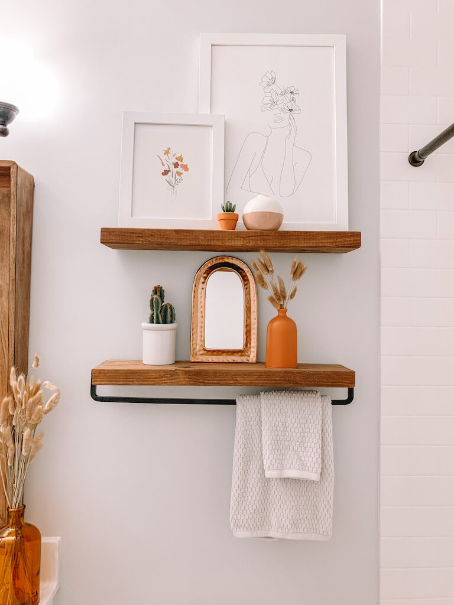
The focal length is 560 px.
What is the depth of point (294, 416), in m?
1.311
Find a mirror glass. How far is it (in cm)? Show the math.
Location: (224, 310)
Endpoints: (224, 268), (224, 348)
Apparent size = 348 − 268 = 80 px
Actual size ≈ 19.7 cm
Depth = focal length × actual size / apparent size = 560 × 19.7 / 80 = 137.9 cm
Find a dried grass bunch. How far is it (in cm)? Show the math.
Location: (279, 284)
Endpoints: (256, 258), (294, 298)
Apparent size = √((294 − 256)² + (298 − 258)²) = 55 px
Actual size ≈ 12.7 cm
Depth = focal length × actual size / apparent size = 560 × 12.7 / 55 = 129.3 cm
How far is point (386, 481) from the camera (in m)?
1.384
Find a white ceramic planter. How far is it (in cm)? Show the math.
Location: (158, 344)
Endpoints: (157, 364), (159, 324)
Apparent size = √((159 − 157)² + (364 − 324)²) = 40 px
Actual size ≈ 9.6 cm
Depth = focal length × actual size / apparent size = 560 × 9.6 / 40 = 134.4 cm
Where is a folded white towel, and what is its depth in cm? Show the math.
Location: (279, 493)
Endpoints: (245, 395), (299, 539)
Apparent size = √((299 − 245)² + (539 − 395)²) = 154 px
Actual size ≈ 36.1 cm
Depth = focal length × actual size / apparent size = 560 × 36.1 / 154 = 131.3 cm
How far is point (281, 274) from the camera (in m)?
1.406
